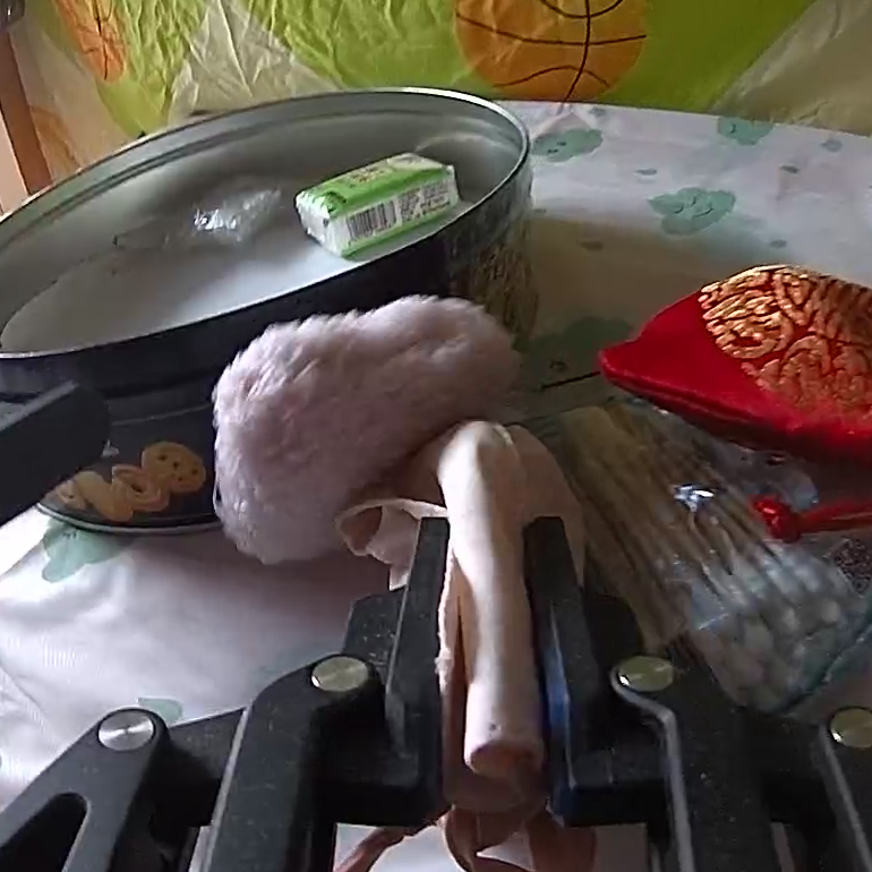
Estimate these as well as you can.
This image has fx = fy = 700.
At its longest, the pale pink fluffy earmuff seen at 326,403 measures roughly 7.6 centimetres.
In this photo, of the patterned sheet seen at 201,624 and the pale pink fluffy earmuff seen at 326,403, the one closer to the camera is the pale pink fluffy earmuff.
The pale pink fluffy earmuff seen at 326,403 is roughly 4.1 centimetres across.
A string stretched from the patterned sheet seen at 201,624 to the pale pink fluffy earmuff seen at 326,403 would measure 8.1 centimetres.
